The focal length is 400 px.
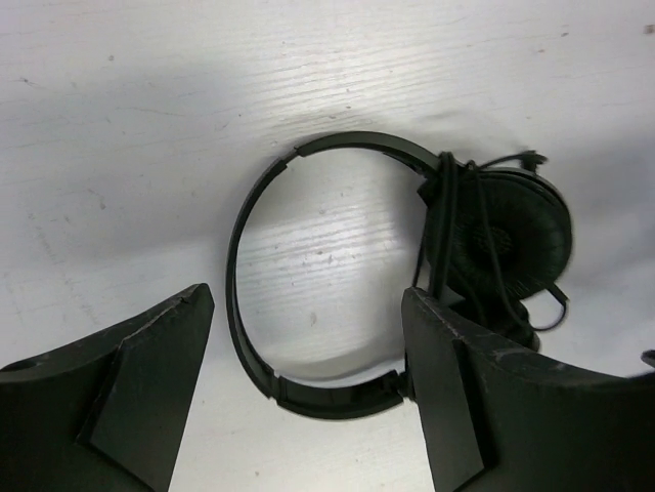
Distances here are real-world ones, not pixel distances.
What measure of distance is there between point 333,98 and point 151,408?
160mm

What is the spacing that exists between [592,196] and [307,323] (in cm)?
19.6

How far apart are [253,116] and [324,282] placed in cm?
9.8

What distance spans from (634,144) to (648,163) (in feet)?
0.063

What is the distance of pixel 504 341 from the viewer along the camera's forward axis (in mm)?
92

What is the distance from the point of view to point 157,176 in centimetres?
19.5

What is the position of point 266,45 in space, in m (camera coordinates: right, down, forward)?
(-0.025, -0.095, 0.186)

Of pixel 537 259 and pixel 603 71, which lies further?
pixel 603 71

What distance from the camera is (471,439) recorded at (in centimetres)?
8.1

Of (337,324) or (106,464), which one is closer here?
(106,464)

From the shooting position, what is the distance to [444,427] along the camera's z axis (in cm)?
10.0

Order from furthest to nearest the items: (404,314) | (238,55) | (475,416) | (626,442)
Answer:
(238,55), (404,314), (475,416), (626,442)

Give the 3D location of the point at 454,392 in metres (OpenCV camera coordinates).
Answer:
(0.031, 0.032, 0.091)

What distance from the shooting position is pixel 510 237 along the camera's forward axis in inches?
7.86

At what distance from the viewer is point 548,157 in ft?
0.773

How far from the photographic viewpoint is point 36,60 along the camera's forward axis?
169 mm

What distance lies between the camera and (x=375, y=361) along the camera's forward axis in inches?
10.14

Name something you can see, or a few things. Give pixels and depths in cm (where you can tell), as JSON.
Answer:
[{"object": "cord", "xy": [447, 227]}, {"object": "headphones", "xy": [232, 268], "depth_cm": 20.8}]
